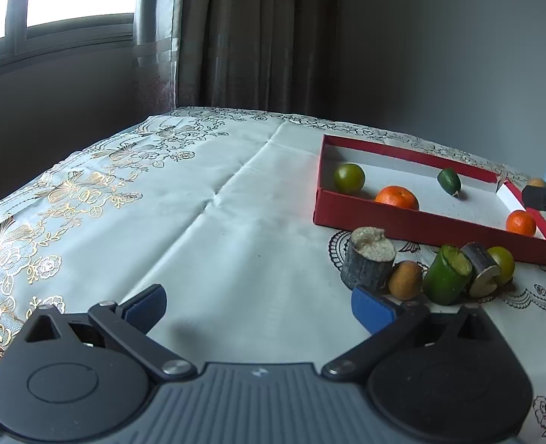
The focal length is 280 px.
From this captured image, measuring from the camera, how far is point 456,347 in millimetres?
61

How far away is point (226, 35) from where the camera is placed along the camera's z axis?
2.056 feet

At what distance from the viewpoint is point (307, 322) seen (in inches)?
6.29

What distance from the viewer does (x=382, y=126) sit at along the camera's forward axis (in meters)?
1.149

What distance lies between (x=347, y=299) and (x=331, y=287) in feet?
0.048

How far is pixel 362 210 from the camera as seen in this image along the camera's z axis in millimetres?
226

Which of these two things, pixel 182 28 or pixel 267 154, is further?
pixel 182 28

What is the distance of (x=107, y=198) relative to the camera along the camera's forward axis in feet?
0.843

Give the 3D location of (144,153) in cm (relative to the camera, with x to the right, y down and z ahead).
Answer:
(-18.1, -9.6, 35.8)

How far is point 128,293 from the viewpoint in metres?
0.161

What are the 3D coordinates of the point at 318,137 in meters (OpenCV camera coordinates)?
(0.081, -0.148, 0.473)

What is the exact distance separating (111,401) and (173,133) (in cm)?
47.0

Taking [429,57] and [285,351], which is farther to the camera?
[429,57]

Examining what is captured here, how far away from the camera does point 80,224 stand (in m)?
0.215

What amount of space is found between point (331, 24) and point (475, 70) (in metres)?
0.675

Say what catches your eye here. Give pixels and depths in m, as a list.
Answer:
- tabletop (229, 221): 0.240 m

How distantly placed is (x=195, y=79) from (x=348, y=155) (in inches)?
19.76

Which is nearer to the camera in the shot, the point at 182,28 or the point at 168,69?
the point at 182,28
